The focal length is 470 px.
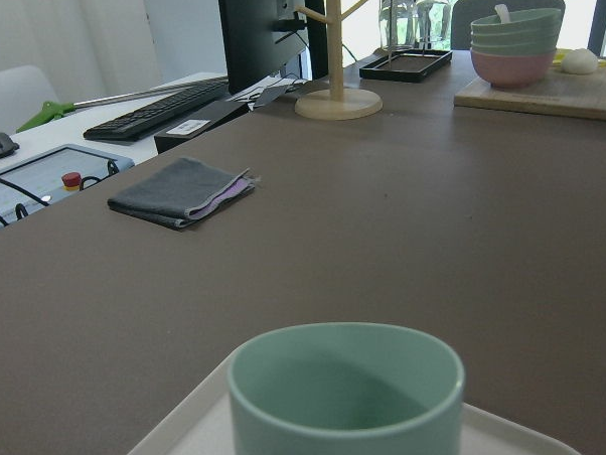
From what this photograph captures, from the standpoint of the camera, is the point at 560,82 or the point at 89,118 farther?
the point at 89,118

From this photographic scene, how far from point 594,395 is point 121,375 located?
0.979 feet

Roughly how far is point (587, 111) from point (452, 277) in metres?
0.441

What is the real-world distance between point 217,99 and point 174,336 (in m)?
1.015

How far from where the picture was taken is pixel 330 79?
2.583ft

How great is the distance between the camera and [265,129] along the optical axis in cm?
73.7

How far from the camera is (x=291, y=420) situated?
17.4 centimetres

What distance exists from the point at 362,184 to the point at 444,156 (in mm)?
125

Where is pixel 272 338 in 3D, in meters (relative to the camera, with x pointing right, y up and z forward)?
(-0.011, -0.041, 0.174)

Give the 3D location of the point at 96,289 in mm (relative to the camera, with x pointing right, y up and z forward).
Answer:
(-178, -53, 406)

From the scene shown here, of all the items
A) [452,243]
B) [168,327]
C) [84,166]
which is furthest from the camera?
[84,166]

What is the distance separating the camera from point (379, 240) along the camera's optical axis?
1.428 feet

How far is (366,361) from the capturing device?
177 mm

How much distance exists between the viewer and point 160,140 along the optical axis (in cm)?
84.6

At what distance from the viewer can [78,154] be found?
918mm

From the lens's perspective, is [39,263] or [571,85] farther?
[571,85]

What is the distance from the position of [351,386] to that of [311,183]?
1.272 ft

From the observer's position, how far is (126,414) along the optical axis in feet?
0.951

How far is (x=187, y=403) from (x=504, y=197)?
369mm

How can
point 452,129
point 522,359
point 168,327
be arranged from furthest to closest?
point 452,129 → point 168,327 → point 522,359

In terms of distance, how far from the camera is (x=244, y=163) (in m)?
0.621

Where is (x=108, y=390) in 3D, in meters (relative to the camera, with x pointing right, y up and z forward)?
(-0.128, -0.107, 0.308)

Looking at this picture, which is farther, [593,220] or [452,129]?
[452,129]
